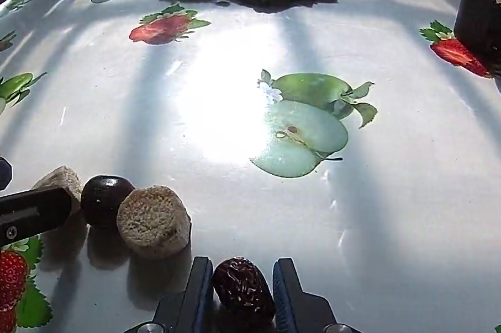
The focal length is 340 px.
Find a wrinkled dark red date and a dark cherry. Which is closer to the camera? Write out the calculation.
Wrinkled dark red date: at (244, 294), depth ≈ 11.2 cm
Dark cherry: at (103, 197), depth ≈ 14.0 cm
Comparison: 11.2 < 14.0
Closer to the camera: wrinkled dark red date
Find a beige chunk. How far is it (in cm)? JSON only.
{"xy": [156, 220], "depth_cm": 12.9}
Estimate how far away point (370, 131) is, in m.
0.177
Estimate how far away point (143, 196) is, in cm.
13.4
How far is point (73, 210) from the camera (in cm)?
15.1
